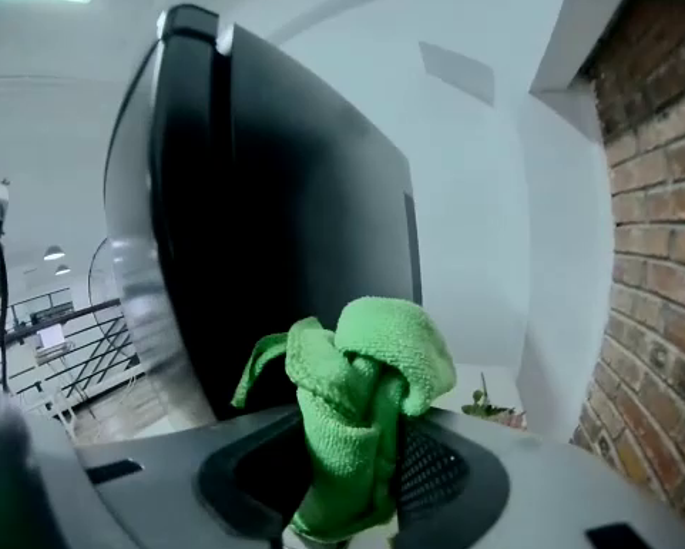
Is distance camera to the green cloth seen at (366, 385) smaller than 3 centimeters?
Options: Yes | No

No

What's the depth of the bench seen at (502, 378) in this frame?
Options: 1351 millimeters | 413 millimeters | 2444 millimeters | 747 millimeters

413 millimeters

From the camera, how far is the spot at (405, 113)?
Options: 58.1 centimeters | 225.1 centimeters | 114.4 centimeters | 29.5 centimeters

58.1 centimeters

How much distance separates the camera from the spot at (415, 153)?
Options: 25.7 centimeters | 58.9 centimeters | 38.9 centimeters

58.9 centimeters

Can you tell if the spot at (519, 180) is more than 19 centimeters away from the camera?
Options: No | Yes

Yes

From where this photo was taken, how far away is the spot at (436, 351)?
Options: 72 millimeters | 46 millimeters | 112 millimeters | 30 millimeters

72 millimeters

